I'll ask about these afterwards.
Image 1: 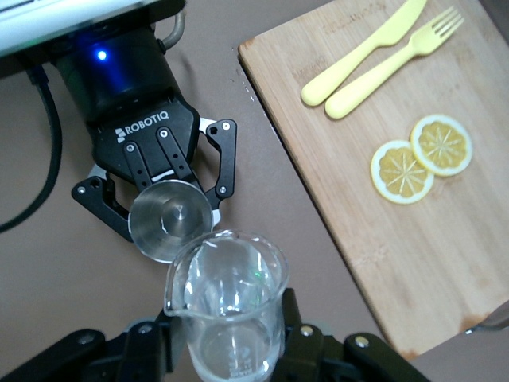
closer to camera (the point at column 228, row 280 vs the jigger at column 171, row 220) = The point at column 228, row 280
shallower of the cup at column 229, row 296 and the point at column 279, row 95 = The cup at column 229, row 296
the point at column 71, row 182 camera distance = 300 mm
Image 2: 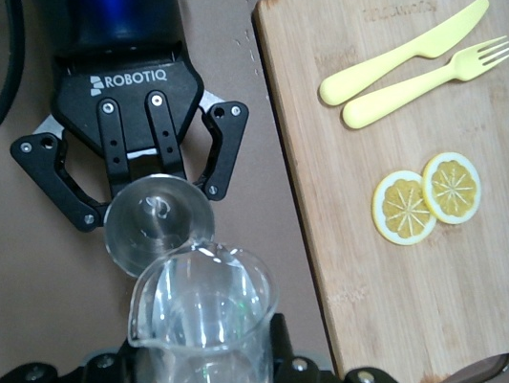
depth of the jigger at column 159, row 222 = 170 mm
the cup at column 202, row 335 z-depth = 133 mm
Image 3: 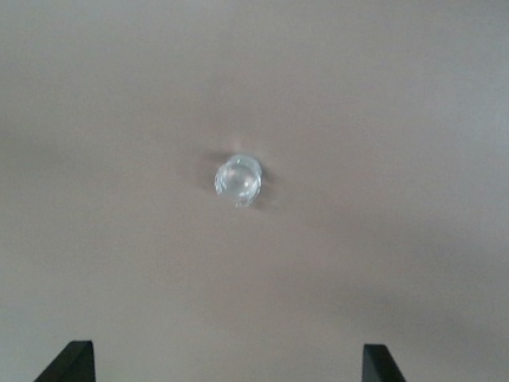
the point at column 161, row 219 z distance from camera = 563 mm
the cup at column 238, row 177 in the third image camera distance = 505 mm
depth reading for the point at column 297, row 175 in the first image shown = 300 mm
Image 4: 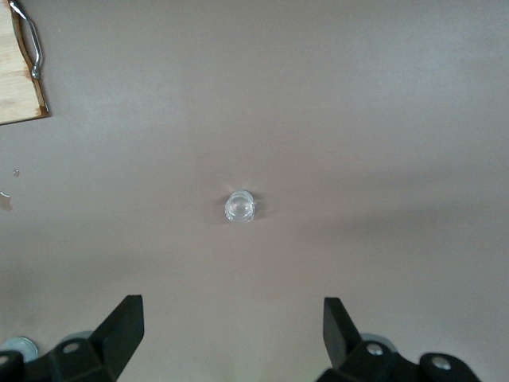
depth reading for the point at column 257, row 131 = 532 mm
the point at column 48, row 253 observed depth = 584 mm
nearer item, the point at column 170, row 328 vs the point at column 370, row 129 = The point at column 370, row 129
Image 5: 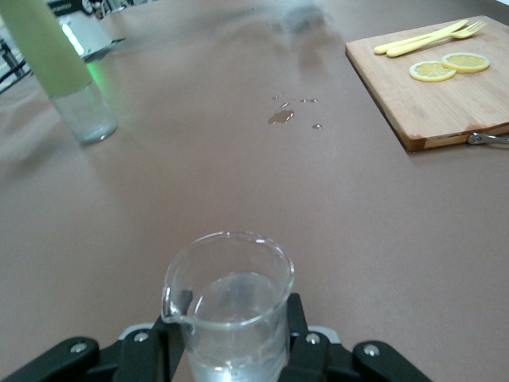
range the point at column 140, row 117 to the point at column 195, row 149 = 177 mm
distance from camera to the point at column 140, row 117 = 567 mm
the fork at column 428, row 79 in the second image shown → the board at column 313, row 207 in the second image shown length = 138 mm
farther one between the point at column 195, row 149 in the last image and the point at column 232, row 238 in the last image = The point at column 195, row 149 in the last image
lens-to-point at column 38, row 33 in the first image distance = 141 mm
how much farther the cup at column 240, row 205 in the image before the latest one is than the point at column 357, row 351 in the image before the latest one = 430 mm
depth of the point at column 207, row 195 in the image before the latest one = 557 mm
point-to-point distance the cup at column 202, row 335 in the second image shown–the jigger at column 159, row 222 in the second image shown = 59 mm
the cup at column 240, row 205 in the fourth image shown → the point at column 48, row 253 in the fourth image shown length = 384 mm
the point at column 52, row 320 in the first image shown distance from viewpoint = 283 mm
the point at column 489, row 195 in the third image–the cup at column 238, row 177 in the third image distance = 290 mm
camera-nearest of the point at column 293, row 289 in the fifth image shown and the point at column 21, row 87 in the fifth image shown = The point at column 293, row 289 in the fifth image shown
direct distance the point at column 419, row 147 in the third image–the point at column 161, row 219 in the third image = 316 mm
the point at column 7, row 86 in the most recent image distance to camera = 880 mm
